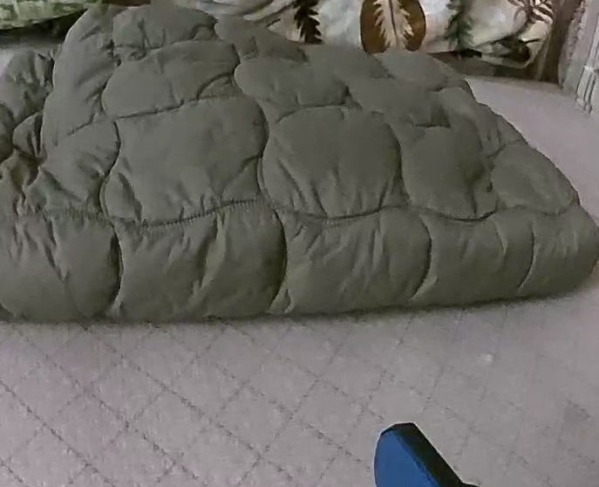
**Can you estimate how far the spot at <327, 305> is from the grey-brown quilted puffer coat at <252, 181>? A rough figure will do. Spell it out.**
nine centimetres

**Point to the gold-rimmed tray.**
can't see any gold-rimmed tray

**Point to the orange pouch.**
not in this picture

